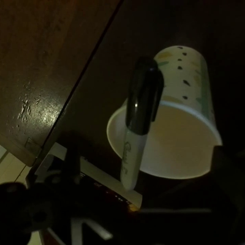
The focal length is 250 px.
Prompt: In this picture, how far from the camera is the paper cup at (184, 78)?
Response: 8.0 in

Prompt: Not the pixel distance, the real one: how far is the paper cup at (184, 78) from the marker at (133, 157)?
Response: 2.9 in

Prompt: Please tell me the depth of the marker at (133, 157) as seen from the camera.
Response: 7.4 in

Prompt: Which of the two, pixel (4, 66) or pixel (45, 126), is further from the camera?
Response: Pixel (45, 126)

